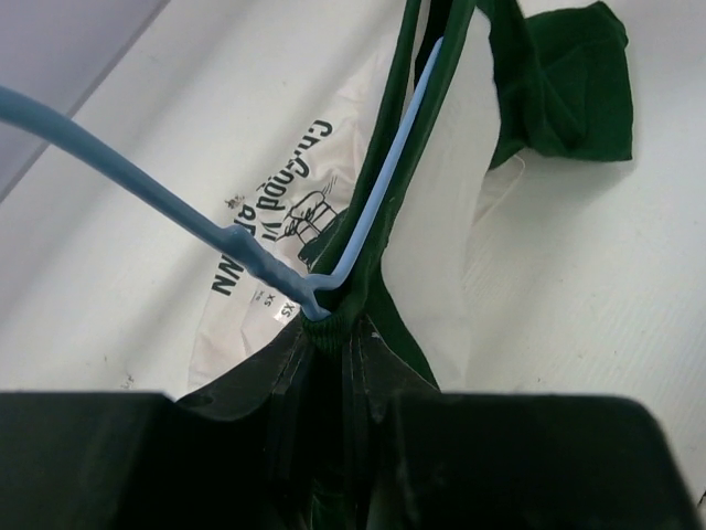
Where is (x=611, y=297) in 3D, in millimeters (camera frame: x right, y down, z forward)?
(203, 20, 330)

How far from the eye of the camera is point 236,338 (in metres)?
0.39

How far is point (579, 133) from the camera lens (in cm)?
33.0

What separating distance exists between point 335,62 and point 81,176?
12.30 inches

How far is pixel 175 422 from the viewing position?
3.8cm

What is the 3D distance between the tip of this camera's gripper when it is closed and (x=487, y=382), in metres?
0.23

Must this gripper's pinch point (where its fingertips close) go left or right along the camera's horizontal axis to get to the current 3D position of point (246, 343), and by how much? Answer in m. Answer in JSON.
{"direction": "left", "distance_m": 0.085}

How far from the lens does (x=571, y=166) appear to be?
1.193 ft

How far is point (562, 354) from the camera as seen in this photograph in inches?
12.87

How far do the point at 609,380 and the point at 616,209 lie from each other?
137 millimetres

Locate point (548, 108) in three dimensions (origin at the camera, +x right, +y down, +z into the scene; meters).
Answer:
(0.153, -0.124, 0.327)

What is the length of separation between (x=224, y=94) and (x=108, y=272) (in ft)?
0.74

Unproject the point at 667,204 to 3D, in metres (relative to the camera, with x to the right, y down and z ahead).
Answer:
(0.254, -0.053, 0.338)

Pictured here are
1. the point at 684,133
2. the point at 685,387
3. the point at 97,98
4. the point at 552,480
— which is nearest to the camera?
the point at 552,480

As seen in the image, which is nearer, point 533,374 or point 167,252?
point 533,374

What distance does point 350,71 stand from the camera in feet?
1.45

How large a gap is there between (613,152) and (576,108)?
0.04 metres

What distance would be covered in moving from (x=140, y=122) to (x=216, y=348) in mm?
283

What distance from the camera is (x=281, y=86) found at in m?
0.45

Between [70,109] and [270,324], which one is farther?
[70,109]

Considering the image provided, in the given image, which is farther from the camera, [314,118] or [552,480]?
[314,118]

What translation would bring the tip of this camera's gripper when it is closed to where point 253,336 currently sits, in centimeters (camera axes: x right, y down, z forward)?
(-7.8, 3.9, 22.8)

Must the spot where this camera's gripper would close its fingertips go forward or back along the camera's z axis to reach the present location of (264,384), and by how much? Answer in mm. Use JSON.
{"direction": "back", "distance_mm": 67}

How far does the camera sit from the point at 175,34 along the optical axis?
0.51 meters

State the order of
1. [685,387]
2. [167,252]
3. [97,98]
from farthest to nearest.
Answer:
[97,98], [167,252], [685,387]

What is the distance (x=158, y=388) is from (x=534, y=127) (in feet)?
1.28

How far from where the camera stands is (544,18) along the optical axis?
1.174ft
